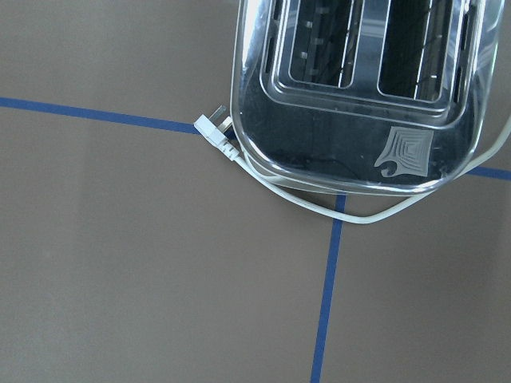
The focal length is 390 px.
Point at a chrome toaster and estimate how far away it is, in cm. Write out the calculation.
Pixel: (359, 88)
Edges: (231, 97), (487, 97)
Size in the image = 487 − 231 = 256 px
Actual size ≈ 14.7 cm
Depth = focal length × actual size / size in the image = 390 × 14.7 / 256 = 22.4 cm
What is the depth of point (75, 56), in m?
0.404
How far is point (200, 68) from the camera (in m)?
0.409
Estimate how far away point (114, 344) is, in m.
0.395
